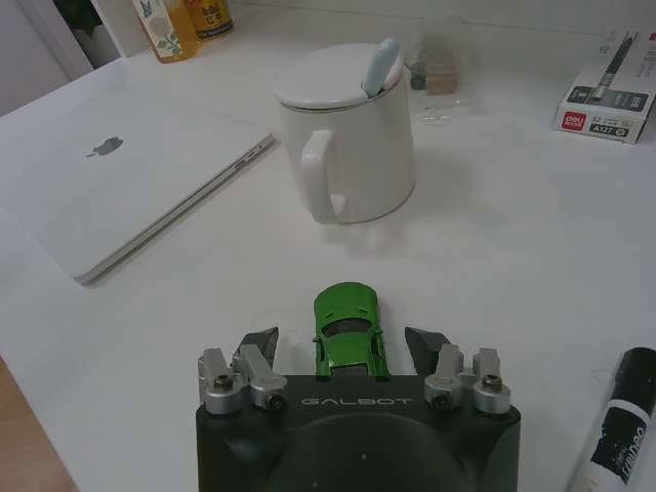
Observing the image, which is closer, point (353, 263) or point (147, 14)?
point (353, 263)

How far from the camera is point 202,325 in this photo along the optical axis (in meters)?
0.256

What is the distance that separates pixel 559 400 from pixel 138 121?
0.460 m

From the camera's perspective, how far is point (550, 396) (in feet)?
0.622

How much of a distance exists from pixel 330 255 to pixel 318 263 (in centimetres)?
1.0

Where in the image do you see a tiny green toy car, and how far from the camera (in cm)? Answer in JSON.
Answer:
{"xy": [349, 333], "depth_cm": 20.9}

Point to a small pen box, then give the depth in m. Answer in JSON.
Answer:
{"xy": [604, 96], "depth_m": 0.301}

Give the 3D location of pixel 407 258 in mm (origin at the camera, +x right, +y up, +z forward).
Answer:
(54, -6, 261)

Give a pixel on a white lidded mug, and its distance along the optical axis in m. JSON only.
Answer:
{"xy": [349, 132], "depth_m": 0.238}

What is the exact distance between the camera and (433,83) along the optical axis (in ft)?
1.239

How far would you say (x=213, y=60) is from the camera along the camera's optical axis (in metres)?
0.559

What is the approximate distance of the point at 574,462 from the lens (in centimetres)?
17.0

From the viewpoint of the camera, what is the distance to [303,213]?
1.014ft

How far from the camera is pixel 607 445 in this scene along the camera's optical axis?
0.161 m

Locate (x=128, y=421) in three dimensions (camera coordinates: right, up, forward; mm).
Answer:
(-108, -95, 220)

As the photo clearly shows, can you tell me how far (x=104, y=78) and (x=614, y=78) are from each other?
2.078 feet

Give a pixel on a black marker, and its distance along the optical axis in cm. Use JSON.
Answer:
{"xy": [625, 411], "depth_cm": 16.7}

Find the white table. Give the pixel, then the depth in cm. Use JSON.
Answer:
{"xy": [491, 256], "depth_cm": 25.0}

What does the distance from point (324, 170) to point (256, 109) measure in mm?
250

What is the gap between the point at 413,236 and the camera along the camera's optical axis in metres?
0.273

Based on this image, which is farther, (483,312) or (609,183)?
(609,183)
